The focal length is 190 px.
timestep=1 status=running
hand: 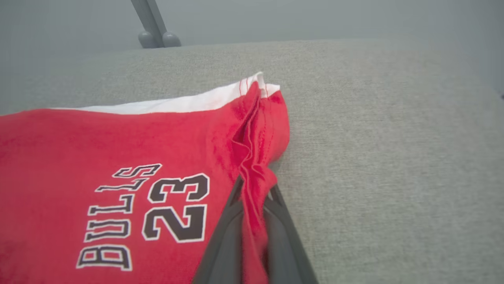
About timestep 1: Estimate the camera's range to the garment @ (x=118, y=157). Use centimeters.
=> 11.9cm.
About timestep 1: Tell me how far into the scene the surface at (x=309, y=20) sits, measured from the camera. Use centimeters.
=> 43.0cm.
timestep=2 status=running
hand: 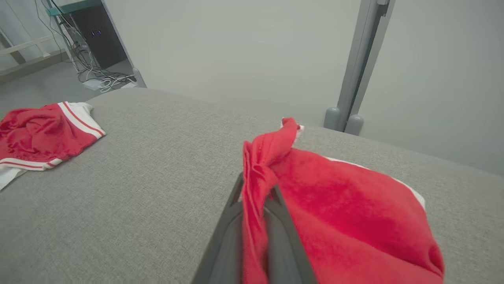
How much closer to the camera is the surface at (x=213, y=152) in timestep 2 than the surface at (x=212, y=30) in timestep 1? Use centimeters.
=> 19.0cm.
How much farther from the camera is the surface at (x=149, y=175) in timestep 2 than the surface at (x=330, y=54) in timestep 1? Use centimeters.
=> 3.2cm.
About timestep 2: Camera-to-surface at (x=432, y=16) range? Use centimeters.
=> 33.1cm.
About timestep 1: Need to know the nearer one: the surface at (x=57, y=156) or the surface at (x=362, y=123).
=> The surface at (x=57, y=156).
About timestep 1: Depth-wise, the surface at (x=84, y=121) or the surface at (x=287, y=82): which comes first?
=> The surface at (x=84, y=121).
